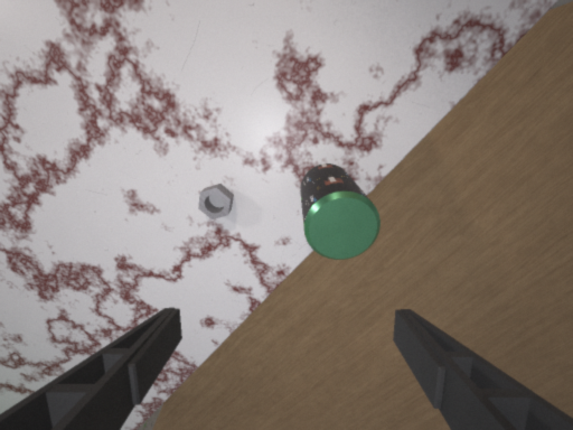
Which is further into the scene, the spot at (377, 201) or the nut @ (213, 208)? The spot at (377, 201)
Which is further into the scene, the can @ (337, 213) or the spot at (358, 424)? The spot at (358, 424)
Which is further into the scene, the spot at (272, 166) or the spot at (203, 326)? The spot at (203, 326)
